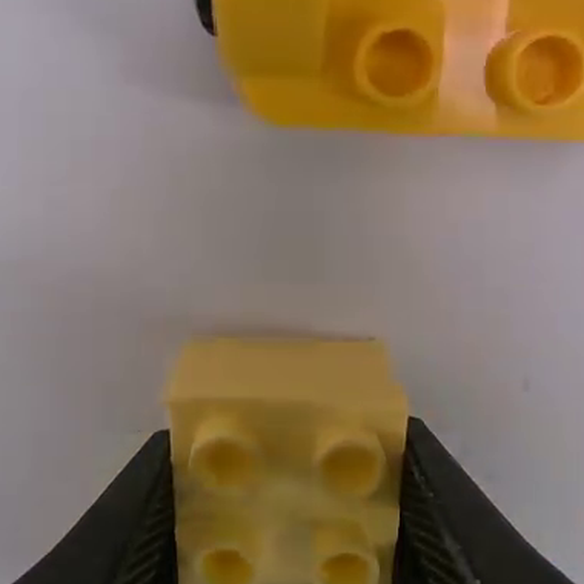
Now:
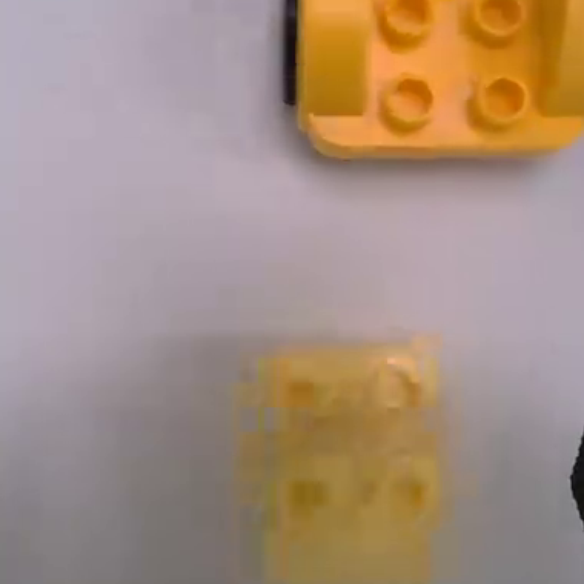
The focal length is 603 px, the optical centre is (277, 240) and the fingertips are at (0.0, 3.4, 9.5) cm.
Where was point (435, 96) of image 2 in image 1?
[437, 51]
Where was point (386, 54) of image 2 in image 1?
out of view
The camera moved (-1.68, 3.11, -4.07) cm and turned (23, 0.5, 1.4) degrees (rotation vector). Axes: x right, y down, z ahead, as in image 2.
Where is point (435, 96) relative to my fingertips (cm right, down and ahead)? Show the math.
Same point in image 1: (437, 51)
Lens distortion: small
Without the rotation = (437, 51) rotated by (-23, -0.5, -1.4) degrees = (423, 296)
Disparity in y = 296 - 96 = 200 px
Pixels from centre = 296 - 240 = 56 px
Depth = (focal length · move down - pixels from centre · move ahead) / disparity = (603 · 3.11 - 56 · (-4.07)) / 200 = (1875.33 - (-227.92)) / 200 = 2103.25 / 200 = 10.5 cm
Right of the camera = (x - centre x) · depth / focal length = (435 - 277) · 10.5 / 603 = 2.8 cm
Down from the camera = (y - centre y) · depth / focal length = (96 - 240) · 10.5 / 603 = -2.5 cm
Offset = (right, down, depth) - fingertips = (2.8, -2.5, 10.5) - (0.0, 3.4, 9.5) = (2.8, -5.9, 1.0) cm
Is that point where the fingertips would close? no
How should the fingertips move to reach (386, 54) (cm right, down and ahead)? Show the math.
Same point in image 1: out of view, so can't triangulate
Depth ≈ 11.4 cm
Right of the camera = (x - centre x) · depth / focal length = (386 - 277) · 11.4 / 603 = 2.1 cm
Down from the camera = (y - centre y) · depth / focal length = (54 - 240) · 11.4 / 603 = -3.5 cm
Offset = (right, down, depth) - fingertips = (2.1, -3.5, 11.4) - (0.0, 3.4, 9.5) = (2.1, -6.9, 1.9) cm
Is that point where the fingertips would close? no
